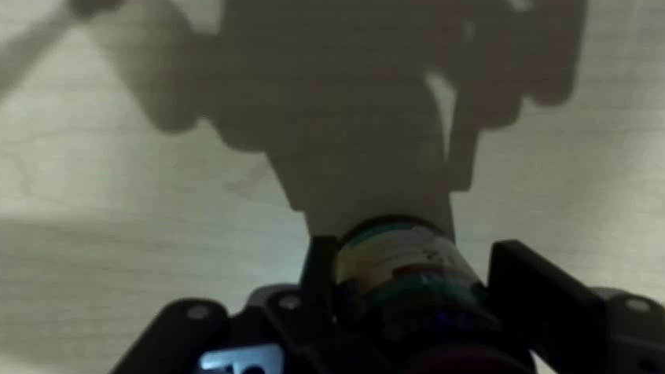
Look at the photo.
The vector from the dark brown bottle near 409,274 to pixel 49,353 has a length of 12.6 centimetres.
The distance from the camera to the dark brown bottle near 409,274 is 14.7 centimetres.
Between pixel 290,53 and pixel 656,320, the one that comes first in depth is pixel 656,320.
From pixel 518,67 to pixel 387,26 it is 4.2 centimetres.
The range from the camera to pixel 387,26 is 17.0 centimetres.
Measured from the camera, pixel 421,212 is 18.9 centimetres away.
By my estimate, pixel 518,67 is 17.9 centimetres from the camera.
